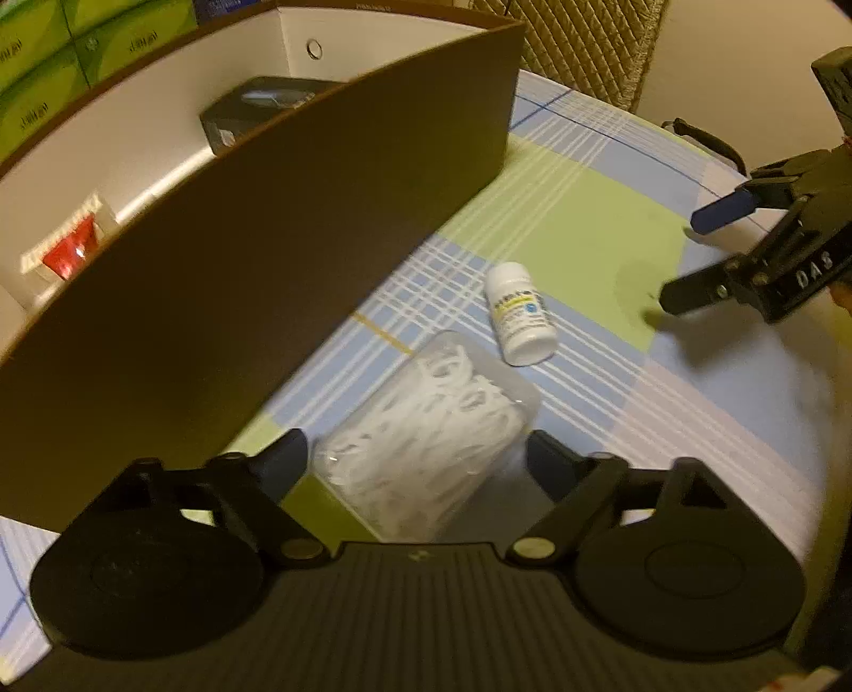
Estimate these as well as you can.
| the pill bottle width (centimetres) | 2.7 |
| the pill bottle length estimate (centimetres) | 5.4 |
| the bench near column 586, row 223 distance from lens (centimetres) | 25.2 |
